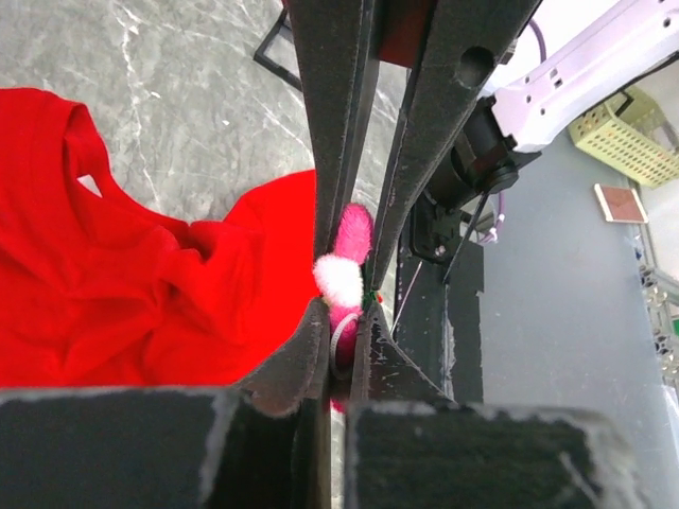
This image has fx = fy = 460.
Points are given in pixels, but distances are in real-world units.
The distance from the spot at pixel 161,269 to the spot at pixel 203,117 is 0.235 m.
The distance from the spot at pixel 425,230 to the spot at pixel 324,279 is 0.423 m.
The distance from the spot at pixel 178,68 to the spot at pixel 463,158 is 0.304 m.
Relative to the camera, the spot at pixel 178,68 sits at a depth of 0.465 m.
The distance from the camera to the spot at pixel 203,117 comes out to 0.458 m.
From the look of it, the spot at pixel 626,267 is 0.749 m from the camera.
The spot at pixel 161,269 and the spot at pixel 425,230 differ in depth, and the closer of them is the spot at pixel 161,269.
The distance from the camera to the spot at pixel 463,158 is 0.485 m.
